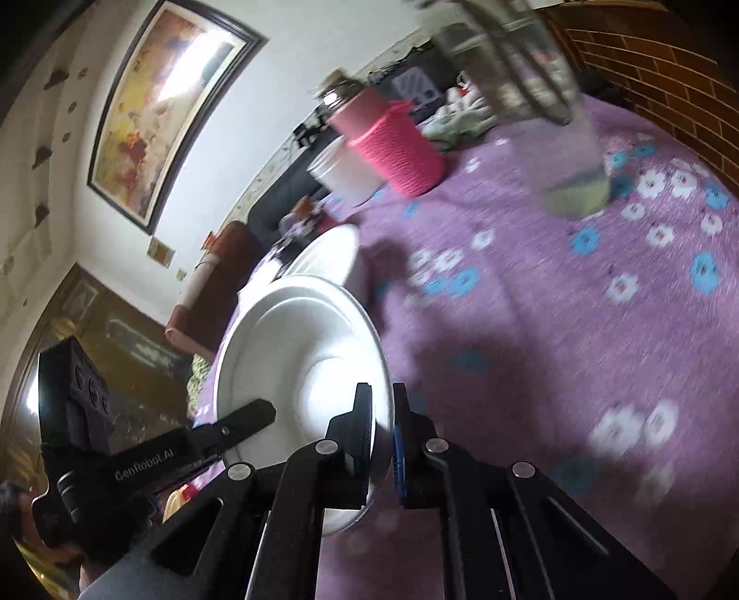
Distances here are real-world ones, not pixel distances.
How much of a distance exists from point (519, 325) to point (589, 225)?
0.091 metres

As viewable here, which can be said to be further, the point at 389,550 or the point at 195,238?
the point at 195,238

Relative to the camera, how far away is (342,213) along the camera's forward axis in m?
0.493

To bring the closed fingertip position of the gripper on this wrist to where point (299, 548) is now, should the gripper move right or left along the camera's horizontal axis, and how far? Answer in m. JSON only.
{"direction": "left", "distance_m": 0.017}

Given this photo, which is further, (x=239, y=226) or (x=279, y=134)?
(x=239, y=226)

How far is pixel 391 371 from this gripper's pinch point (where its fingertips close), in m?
0.086

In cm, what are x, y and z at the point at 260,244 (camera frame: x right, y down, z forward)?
(-75.3, -46.9, 167.7)

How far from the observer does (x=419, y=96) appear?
1.042 metres

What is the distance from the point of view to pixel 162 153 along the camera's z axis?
1.338m

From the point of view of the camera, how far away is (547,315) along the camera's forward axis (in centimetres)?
14.8

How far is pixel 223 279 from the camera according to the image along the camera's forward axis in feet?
5.113

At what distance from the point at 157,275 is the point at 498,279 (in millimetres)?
3197

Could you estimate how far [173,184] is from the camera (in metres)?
1.556

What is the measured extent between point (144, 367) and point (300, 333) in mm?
3537

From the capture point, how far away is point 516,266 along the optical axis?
0.181 metres

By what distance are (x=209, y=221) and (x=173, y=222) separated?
38.1cm

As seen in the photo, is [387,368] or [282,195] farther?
[282,195]

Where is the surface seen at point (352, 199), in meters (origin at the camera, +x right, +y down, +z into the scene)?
(-0.043, -0.202, 0.453)

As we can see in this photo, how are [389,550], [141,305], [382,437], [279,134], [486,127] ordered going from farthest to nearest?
1. [141,305]
2. [279,134]
3. [486,127]
4. [389,550]
5. [382,437]

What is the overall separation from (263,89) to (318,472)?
6.045ft

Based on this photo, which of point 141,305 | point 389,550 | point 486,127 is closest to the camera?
point 389,550

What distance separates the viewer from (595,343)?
0.389 feet

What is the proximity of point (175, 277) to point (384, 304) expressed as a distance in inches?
115.31

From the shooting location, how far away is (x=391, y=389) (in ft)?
0.343

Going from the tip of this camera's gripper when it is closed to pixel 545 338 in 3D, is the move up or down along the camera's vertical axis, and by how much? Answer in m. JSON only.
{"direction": "up", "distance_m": 0.025}

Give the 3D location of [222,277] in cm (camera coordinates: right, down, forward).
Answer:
(-96.1, -24.8, 155.8)

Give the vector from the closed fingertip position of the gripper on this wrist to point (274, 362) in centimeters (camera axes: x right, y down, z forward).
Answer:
(-7.1, -0.6, 5.3)
